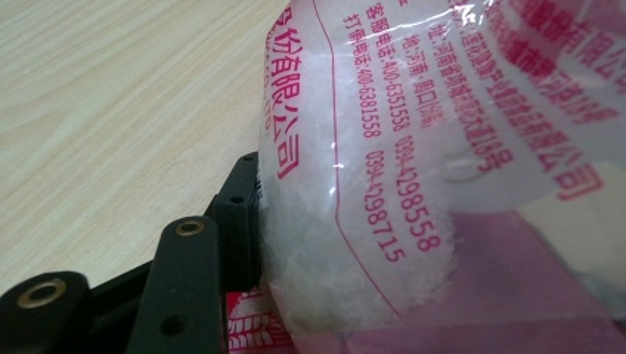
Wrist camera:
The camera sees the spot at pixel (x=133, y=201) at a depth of 0.116m.
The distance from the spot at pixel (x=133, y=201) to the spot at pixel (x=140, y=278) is 0.068m.
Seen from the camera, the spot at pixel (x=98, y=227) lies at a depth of 0.112m.
